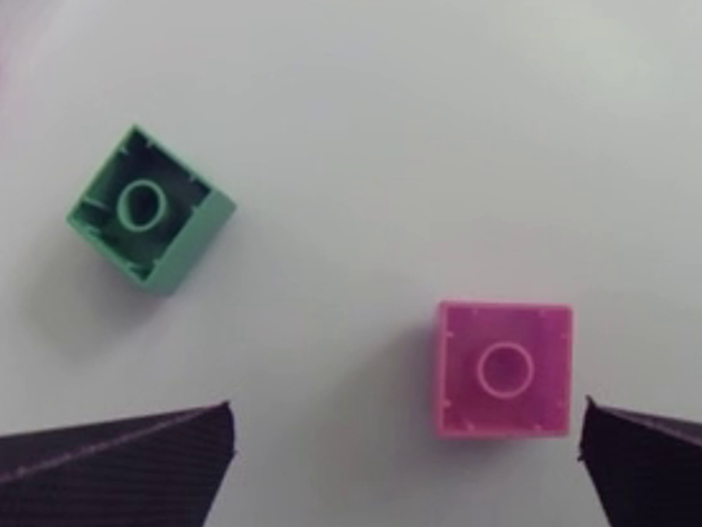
To spot the green brick at [151, 215] near the beginning of an edge-to-edge sweep of the photo, should the sweep begin at the right or left edge?
left
If the gripper drifted off the green brick at [151, 215] and ended up over the pink duplo brick at [499, 339], which way did it drift, left or right?
right
